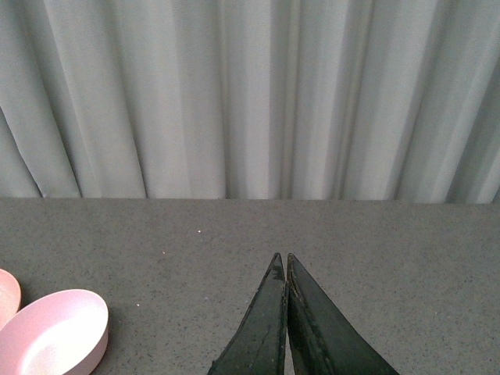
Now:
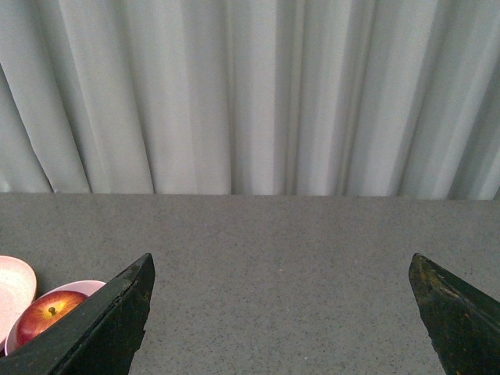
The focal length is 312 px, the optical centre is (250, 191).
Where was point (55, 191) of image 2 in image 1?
[43, 195]
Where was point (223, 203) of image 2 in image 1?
[217, 207]
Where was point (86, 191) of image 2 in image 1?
[76, 196]
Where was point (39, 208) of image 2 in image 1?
[27, 214]
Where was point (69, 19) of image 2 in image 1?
[54, 18]
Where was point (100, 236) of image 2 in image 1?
[89, 243]
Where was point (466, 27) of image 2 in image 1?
[465, 28]
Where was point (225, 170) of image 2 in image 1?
[219, 174]
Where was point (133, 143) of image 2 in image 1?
[124, 146]
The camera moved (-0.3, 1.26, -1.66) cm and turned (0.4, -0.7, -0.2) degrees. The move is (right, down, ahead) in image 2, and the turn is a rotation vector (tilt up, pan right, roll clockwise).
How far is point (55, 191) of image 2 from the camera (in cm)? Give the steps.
Same point in image 1: (43, 195)
Lens distortion: small
Without the rotation = (43, 195) rotated by (-0.4, 0.7, 0.2) degrees = (48, 196)
Shift in x = 48 − 55 = -7 px, too small to triangulate
Depth by eye ≈ 70.0 cm
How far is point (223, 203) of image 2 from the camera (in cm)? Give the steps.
Same point in image 1: (217, 207)
Lens distortion: small
Without the rotation = (217, 207) rotated by (-0.4, 0.7, 0.2) degrees = (221, 209)
Shift in y = 209 − 203 = 6 px, too small to triangulate
Depth by eye ≈ 66.5 cm
